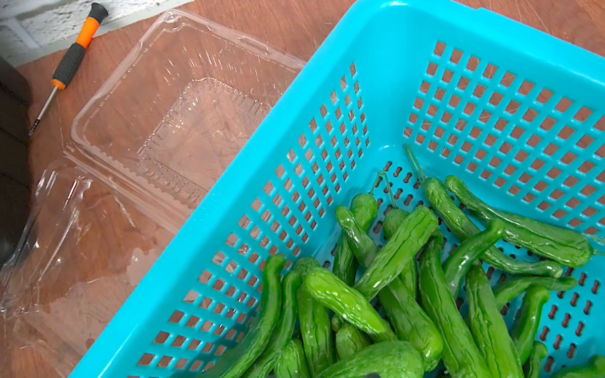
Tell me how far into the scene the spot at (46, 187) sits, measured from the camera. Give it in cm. 31 cm
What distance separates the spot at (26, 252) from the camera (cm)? 28 cm
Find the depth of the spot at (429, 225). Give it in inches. 9 in
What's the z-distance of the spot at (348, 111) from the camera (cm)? 21 cm
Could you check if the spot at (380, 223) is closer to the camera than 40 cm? yes
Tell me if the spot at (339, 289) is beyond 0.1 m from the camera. yes
